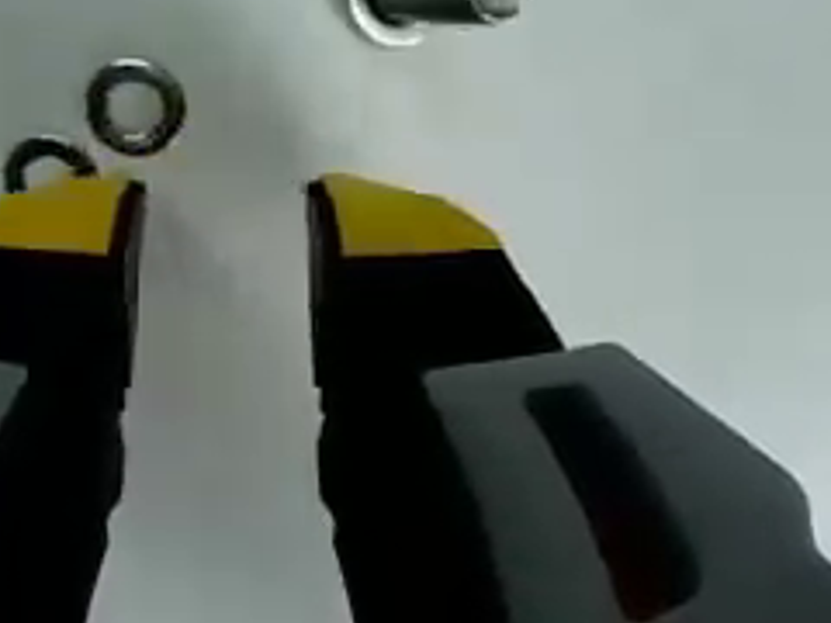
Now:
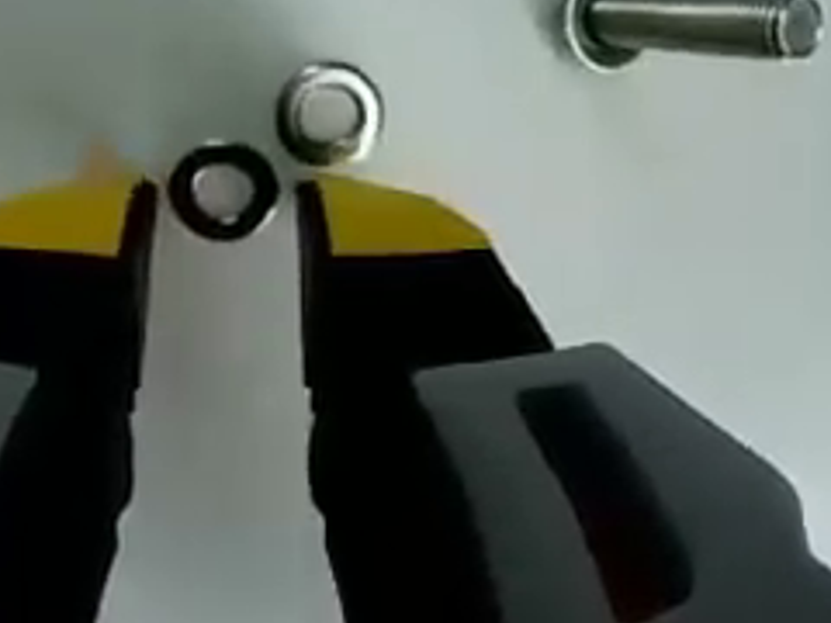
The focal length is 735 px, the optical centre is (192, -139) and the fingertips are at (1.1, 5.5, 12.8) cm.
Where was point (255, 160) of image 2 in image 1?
[73, 153]
